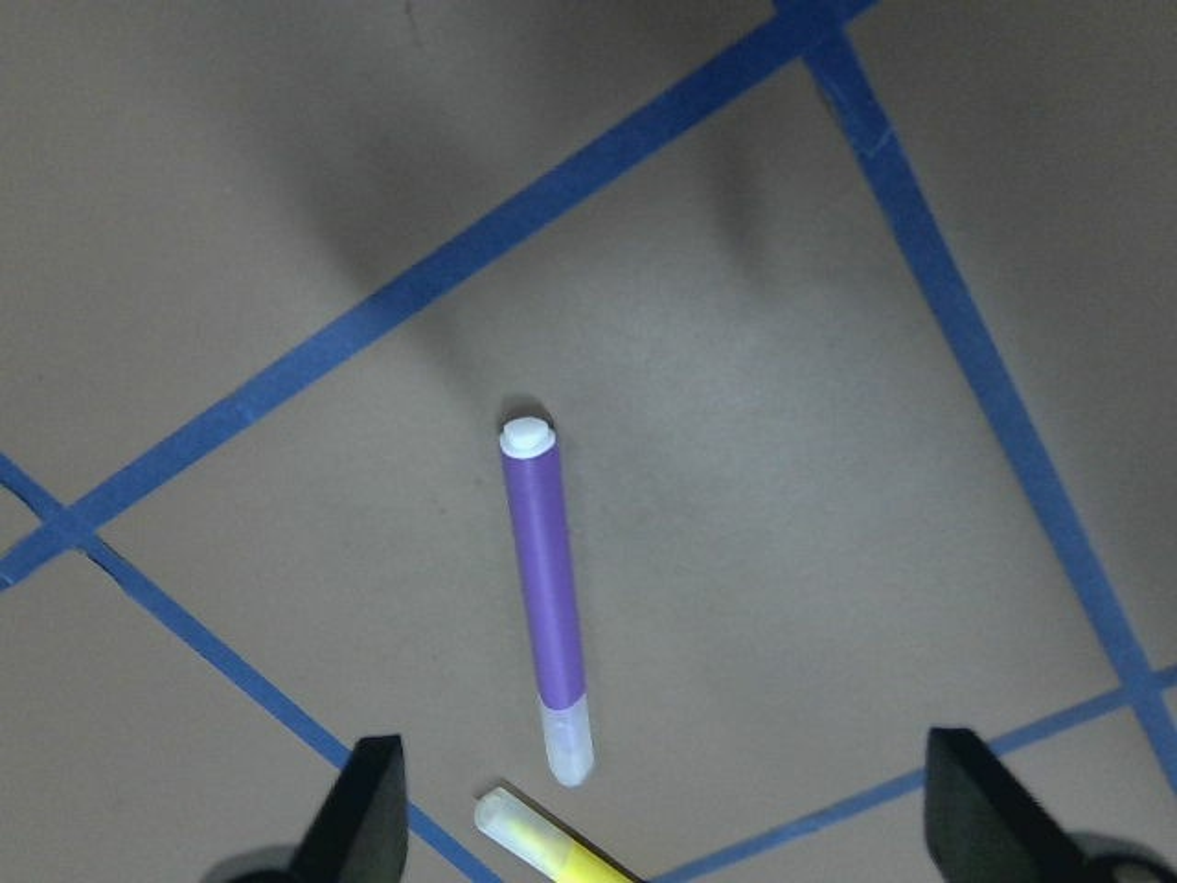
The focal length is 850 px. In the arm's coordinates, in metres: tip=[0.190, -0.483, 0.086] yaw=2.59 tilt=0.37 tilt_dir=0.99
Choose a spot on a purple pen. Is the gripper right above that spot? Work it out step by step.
Purple pen: at (528, 440)
Spot straight below the gripper: (641, 493)
Offset right in the picture ≈ -0.030 m
Offset up in the picture ≈ 0.024 m
Picture right, in the arm's axes = (cos(yaw), sin(yaw)) = (cos(2.59), sin(2.59)) = (-0.852, 0.524)
Picture up, in the arm's axes = (-sin(yaw), cos(yaw)) = (-0.524, -0.852)
Move = offset right × picture right + offset up × picture up = -0.030 × (-0.852, 0.524) + 0.024 × (-0.524, -0.852) = (0.013, -0.036) m
Goal = tip + move = (0.190, -0.483) + (0.013, -0.036) = (0.203, -0.519) m
Length of the move = √(0.013² + (-0.036)²) = 0.038 m
Lined up (within 0.02 m)? 0.038 ≥ 0.02, so no
